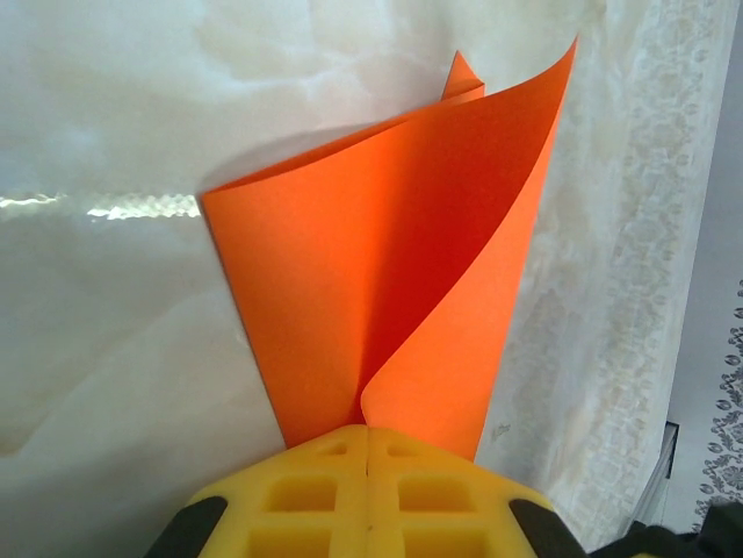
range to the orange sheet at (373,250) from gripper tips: 4.2 centimetres
